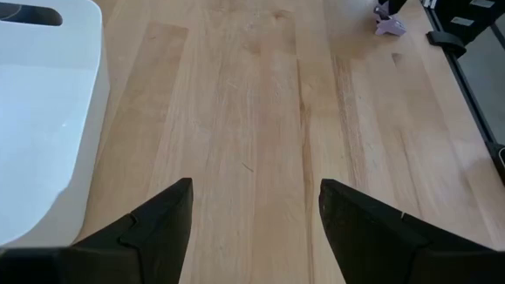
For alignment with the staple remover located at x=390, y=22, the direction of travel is right.
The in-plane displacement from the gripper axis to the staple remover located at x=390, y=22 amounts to 224 mm right and 75 mm up.
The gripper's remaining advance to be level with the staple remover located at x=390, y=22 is 344 mm.
